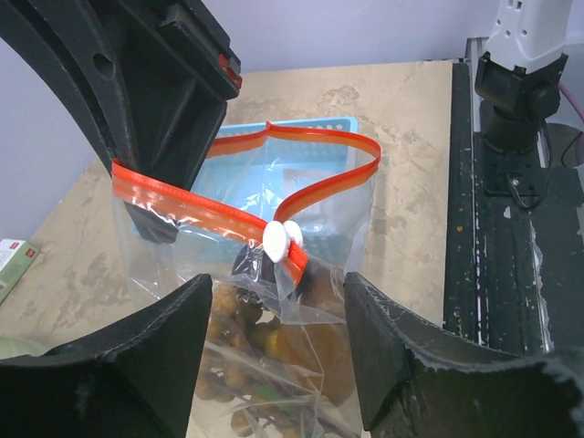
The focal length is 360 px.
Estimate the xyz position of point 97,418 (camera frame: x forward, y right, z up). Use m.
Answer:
(0.065, -0.037, -0.036)

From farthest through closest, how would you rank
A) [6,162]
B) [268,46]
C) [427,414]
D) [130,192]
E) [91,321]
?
[268,46] → [6,162] → [91,321] → [130,192] → [427,414]

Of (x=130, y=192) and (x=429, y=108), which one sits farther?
(x=429, y=108)

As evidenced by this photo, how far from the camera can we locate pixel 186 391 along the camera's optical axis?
0.118m

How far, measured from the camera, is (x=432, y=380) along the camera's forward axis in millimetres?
62

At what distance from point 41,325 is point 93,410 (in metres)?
0.577

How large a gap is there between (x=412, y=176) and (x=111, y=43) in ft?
1.511

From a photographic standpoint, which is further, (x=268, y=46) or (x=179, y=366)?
(x=268, y=46)

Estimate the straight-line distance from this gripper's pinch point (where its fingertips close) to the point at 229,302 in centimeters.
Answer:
2.3

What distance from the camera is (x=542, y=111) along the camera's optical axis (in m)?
0.417

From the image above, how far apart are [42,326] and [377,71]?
726 mm

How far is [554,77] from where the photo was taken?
398 millimetres

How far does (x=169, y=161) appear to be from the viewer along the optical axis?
0.168 m

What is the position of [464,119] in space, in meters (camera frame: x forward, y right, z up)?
(0.573, 0.272, 0.168)

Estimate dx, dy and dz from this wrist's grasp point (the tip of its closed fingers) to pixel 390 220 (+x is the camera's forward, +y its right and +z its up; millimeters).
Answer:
(341, 137, 27)

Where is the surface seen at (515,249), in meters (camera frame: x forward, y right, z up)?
(0.420, 0.261, -0.033)

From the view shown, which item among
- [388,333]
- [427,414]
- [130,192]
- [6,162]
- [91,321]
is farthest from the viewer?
[6,162]

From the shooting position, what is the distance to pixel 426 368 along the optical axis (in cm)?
6.5

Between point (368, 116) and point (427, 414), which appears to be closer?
point (427, 414)

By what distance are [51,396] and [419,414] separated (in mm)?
64

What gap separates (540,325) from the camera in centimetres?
36.5

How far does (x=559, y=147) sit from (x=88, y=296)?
71.6 centimetres

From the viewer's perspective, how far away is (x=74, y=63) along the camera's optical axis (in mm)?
143

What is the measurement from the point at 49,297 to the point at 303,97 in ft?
1.851

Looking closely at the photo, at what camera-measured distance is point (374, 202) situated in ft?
1.687

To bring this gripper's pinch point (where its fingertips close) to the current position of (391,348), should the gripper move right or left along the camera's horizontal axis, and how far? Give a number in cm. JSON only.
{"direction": "right", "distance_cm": 3.2}

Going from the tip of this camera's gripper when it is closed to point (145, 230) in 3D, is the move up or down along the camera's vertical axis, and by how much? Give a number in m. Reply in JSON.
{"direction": "up", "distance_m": 0.021}
